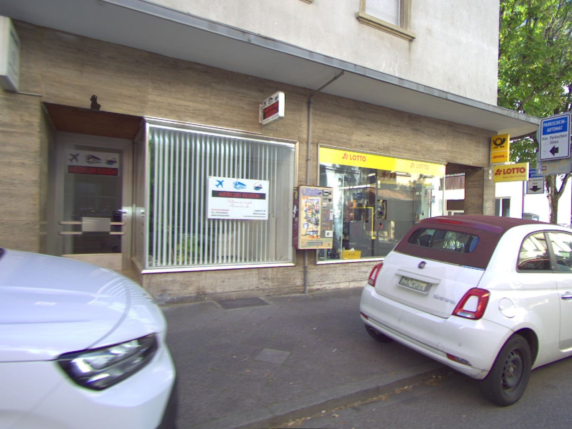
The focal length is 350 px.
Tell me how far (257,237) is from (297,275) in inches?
51.6

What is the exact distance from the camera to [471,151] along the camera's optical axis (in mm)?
8491

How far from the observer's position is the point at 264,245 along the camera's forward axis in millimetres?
6827

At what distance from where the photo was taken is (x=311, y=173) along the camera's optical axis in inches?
248

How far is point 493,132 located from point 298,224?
6.08m

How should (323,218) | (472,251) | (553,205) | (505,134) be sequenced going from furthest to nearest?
(553,205)
(505,134)
(323,218)
(472,251)

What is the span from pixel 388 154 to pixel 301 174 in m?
2.15

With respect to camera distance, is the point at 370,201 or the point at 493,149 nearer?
the point at 370,201

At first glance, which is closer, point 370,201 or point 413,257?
point 413,257

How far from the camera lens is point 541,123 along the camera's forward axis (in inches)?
248

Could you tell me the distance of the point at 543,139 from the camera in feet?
20.5

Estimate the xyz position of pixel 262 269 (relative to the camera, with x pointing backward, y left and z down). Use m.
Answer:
(-5.87, 0.38, 0.88)

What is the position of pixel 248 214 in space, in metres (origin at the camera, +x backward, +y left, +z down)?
(-5.84, 0.62, 0.00)

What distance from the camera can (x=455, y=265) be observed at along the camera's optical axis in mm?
3072

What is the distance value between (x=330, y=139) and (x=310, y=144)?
0.46m

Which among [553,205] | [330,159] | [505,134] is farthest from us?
[553,205]

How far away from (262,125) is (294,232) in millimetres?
1771

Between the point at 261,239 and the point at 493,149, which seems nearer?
the point at 261,239

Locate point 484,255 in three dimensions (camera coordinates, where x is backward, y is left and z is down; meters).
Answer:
(-2.98, -1.72, 0.34)

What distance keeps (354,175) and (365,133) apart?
20.6ft

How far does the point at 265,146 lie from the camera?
700 centimetres

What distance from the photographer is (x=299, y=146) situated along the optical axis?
620cm

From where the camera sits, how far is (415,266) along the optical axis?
10.9ft
